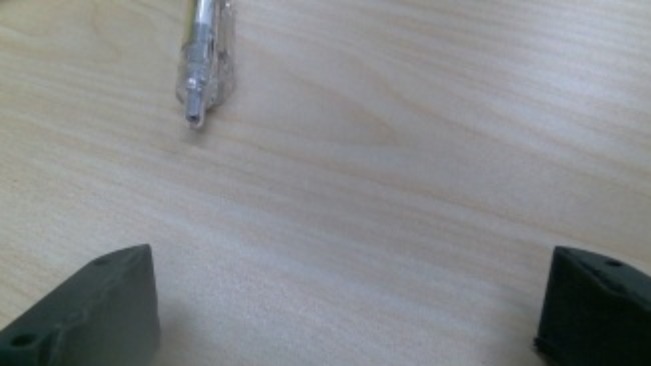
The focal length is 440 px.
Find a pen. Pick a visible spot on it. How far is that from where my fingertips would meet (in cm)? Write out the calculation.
Where the fingertips would meet: at (345, 264), depth ≈ 11.2 cm
Pen: at (206, 63), depth ≈ 13.8 cm
Forward = object depth - fingertip depth = 13.8 - 11.2 = 2.6 cm
Right of the fingertips ≈ -4.2 cm
Down from the fingertips ≈ -6.3 cm
Total distance = √(forward² + right² + down²) = √(2.6² + (-4.2)² + (-6.3)²) = 8.0 cm
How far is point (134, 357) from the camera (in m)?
0.076
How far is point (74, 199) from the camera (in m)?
0.120
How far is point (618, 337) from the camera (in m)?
0.070
